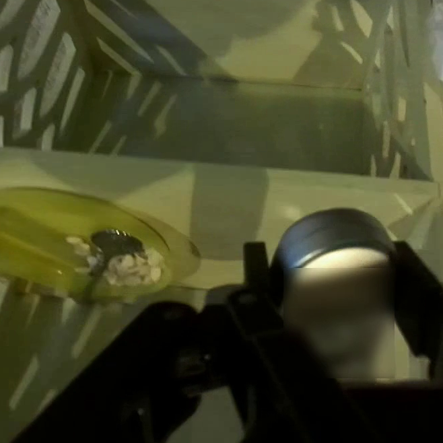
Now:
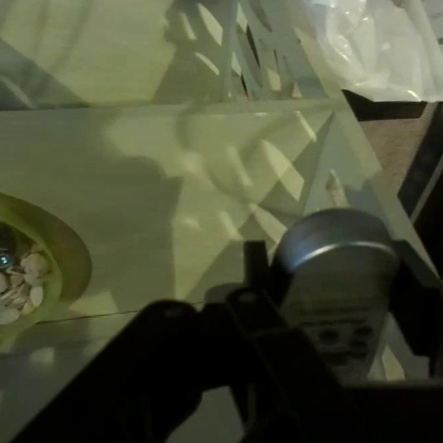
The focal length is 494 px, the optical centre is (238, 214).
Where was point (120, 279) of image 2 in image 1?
[223, 272]
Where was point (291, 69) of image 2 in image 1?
[413, 119]
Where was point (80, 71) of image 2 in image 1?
[228, 48]
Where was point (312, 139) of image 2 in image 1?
[408, 213]
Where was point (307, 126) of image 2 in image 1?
[404, 205]
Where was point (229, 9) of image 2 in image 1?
[382, 5]
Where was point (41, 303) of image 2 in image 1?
[158, 278]
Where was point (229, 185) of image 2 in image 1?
hidden
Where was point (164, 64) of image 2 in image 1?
[308, 50]
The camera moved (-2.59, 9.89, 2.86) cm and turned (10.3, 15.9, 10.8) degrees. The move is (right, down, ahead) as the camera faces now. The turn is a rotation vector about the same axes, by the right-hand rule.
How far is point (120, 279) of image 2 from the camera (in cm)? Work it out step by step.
Same point in image 1: (223, 272)
Lens distortion: small
Without the rotation = (223, 272) rotated by (-10.3, -15.9, -10.8) degrees = (99, 386)
Disparity in y = 386 - 279 = 107 px
Pixels from centre = 386 - 214 = 172 px
Depth = (focal length * move down - pixels from centre * move ahead) / disparity = (494 * 9.89 - 172 * 2.86) / 107 = (4885.66 - 491.92) / 107 = 4393.74 / 107 = 41.1 cm
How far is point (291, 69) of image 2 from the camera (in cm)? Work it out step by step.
Same point in image 1: (413, 119)
Lens distortion: small
Without the rotation = (413, 119) rotated by (-10.3, -15.9, -10.8) degrees = (257, 195)
Disparity in y = 195 - 69 = 126 px
Pixels from centre = 195 - 214 = -19 px
Depth = (focal length * move down - pixels from centre * move ahead) / disparity = (494 * 9.89 - (-19) * 2.86) / 126 = (4885.66 - (-54.34)) / 126 = 4940 / 126 = 39.2 cm
